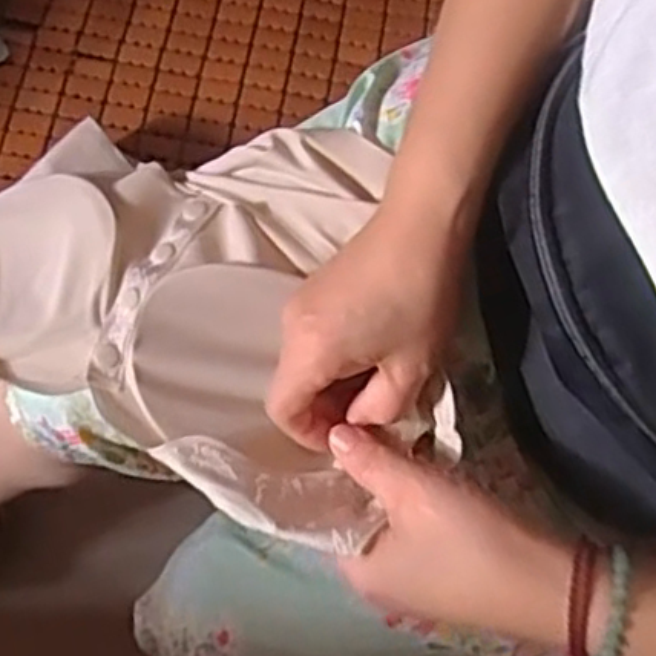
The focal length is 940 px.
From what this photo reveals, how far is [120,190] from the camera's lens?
51.0 centimetres

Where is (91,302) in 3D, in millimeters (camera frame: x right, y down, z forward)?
(-121, -13, 475)

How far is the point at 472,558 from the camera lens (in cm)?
39.7

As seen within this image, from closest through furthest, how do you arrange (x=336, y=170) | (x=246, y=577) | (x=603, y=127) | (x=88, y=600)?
1. (x=603, y=127)
2. (x=336, y=170)
3. (x=246, y=577)
4. (x=88, y=600)

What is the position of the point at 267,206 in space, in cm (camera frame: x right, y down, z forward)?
(-3.2, -6.4, 48.3)

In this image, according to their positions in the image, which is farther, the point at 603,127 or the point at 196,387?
the point at 196,387

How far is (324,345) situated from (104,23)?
33.1 centimetres

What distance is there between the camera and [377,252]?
413 mm

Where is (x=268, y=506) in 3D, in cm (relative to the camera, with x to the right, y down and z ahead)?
(-2.7, 7.6, 42.7)

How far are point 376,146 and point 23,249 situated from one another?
206mm

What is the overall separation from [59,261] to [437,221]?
0.208 metres

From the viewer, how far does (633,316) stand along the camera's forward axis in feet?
1.161

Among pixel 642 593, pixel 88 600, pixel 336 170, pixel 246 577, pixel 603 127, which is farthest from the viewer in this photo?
pixel 88 600

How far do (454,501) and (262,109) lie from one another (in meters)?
0.307

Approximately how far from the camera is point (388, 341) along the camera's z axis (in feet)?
1.351

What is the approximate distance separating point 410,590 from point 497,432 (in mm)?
109

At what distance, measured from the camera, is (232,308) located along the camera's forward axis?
0.469m

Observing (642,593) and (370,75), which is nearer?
(642,593)

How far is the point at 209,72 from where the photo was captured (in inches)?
24.06

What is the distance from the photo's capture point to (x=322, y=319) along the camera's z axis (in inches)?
16.24

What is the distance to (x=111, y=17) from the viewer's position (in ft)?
2.011

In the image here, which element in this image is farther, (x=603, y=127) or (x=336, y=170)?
(x=336, y=170)

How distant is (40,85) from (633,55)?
0.414m
